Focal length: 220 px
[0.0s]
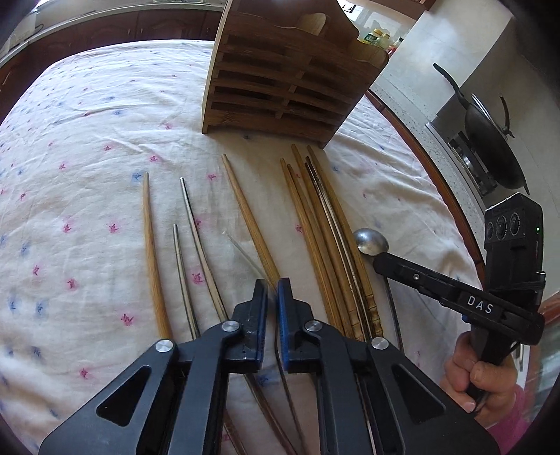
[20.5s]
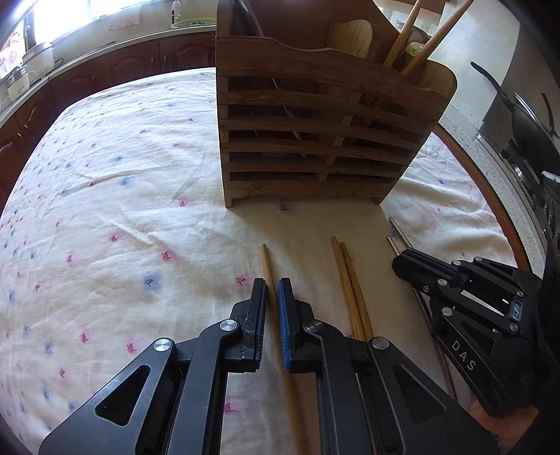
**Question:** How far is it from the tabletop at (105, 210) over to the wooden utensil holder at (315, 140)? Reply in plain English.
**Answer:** 16.7 cm or so.

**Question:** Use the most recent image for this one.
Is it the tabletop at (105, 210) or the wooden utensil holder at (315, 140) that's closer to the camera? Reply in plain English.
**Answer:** I'd say the wooden utensil holder.

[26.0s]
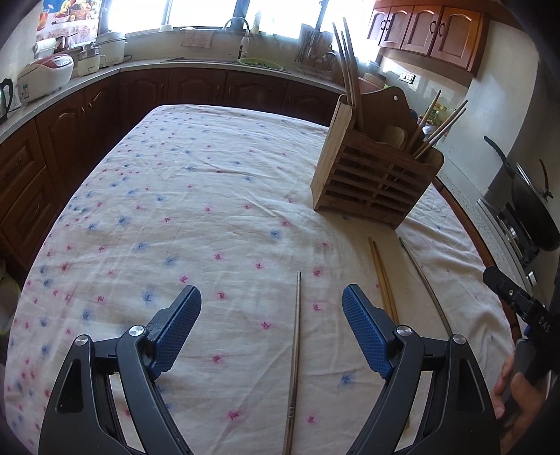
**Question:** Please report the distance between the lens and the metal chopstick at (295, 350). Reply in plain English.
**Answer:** The metal chopstick at (295, 350) sits about 15.2 cm away.

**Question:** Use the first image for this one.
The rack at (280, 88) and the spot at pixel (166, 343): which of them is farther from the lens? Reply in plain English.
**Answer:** the rack at (280, 88)

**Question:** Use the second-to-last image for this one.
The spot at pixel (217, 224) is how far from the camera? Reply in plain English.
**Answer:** Its depth is about 14.7 cm.

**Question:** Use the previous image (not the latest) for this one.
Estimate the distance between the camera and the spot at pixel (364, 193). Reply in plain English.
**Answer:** About 16.7 cm from the camera.

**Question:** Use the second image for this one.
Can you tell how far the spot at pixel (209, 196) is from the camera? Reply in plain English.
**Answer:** Its depth is about 16.0 cm.

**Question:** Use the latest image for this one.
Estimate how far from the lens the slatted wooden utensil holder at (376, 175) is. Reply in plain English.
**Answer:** Roughly 23.1 cm from the viewpoint.

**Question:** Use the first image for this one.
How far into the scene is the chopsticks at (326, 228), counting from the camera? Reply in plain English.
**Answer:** The camera is 17.2 cm from the chopsticks at (326, 228).

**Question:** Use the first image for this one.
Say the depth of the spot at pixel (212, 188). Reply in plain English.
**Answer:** Roughly 15.4 cm.

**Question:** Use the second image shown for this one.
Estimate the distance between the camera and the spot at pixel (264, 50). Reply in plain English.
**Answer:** It's about 6.9 cm away.

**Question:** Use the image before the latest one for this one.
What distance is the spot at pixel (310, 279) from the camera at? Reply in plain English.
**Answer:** 13.5 cm or so.

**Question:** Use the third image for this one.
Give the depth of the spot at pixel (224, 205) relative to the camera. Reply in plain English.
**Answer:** 24.3 cm, roughly.

